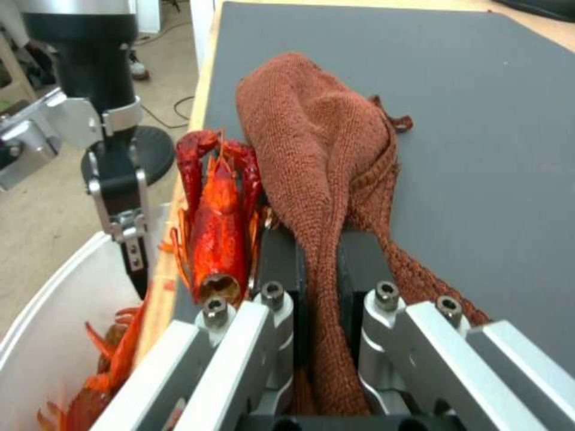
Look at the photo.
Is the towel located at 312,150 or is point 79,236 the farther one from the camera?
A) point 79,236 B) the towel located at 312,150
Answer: A
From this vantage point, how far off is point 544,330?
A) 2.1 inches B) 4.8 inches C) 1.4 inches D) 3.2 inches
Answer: B
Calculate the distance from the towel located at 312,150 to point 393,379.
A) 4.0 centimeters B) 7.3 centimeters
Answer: B
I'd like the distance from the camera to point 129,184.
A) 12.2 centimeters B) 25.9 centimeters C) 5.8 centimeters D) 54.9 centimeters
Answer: B
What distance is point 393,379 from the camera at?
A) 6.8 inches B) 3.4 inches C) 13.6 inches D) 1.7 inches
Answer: B
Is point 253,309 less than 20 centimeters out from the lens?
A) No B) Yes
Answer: B
